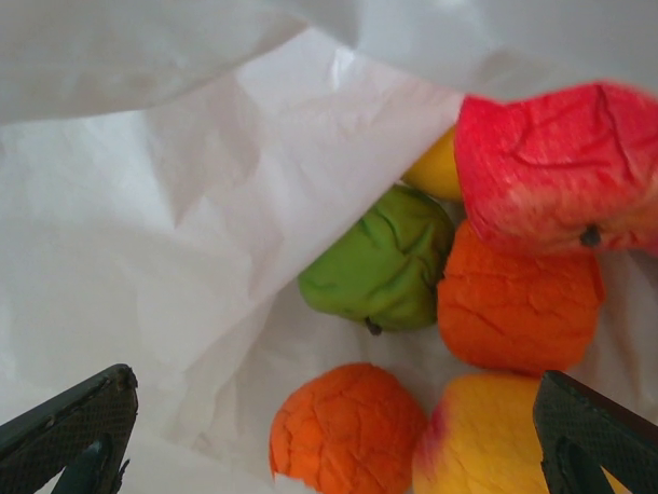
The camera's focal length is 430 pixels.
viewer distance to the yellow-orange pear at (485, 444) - 5.0in
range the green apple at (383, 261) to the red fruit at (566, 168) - 3.2in
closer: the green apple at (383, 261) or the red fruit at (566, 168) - the red fruit
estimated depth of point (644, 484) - 2.5in
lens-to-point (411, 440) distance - 6.5in
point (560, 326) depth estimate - 5.3in
